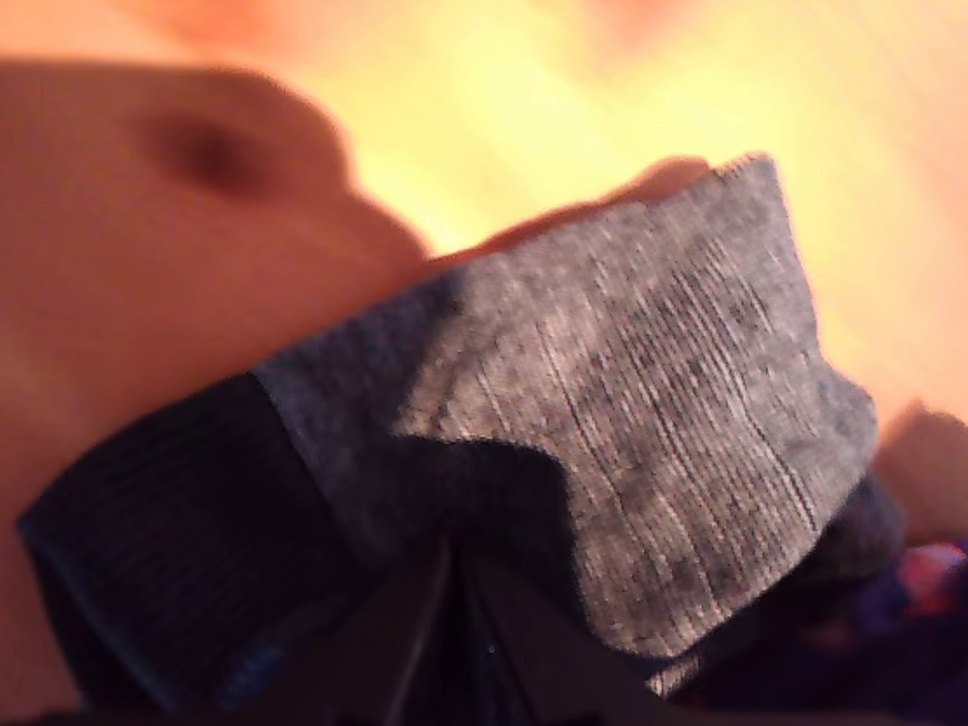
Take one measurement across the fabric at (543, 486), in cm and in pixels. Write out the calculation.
Physical size ~ 12.4 cm
Edges: (78, 678), (830, 369)
Apparent size = sqrt((830 - 78)**2 + (678 - 369)**2) = 813 px
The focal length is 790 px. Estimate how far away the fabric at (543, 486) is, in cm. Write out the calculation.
Distance from the camera = focal length * physical size / apparent size = 790 * 12.4 / 813 = 12.0 cm
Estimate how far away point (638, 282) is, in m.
0.125
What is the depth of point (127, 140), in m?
0.117
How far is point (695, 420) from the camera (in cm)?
12.2
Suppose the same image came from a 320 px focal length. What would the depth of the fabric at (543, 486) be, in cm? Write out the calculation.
Distance from the camera = focal length * physical size / apparent size = 320 * 12.4 / 813 = 4.9 cm
